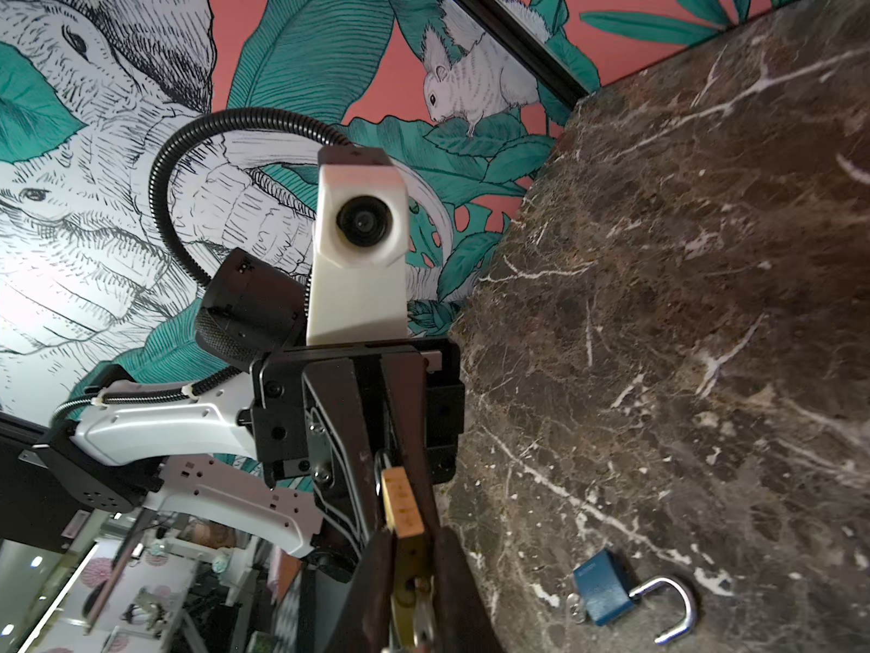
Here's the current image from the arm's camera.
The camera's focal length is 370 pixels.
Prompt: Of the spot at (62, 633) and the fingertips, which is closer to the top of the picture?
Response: the fingertips

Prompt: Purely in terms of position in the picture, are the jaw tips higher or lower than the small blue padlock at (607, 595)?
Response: higher

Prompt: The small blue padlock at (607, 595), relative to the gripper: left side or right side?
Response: right

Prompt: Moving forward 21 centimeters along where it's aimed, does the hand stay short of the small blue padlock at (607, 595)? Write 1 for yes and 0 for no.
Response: 0

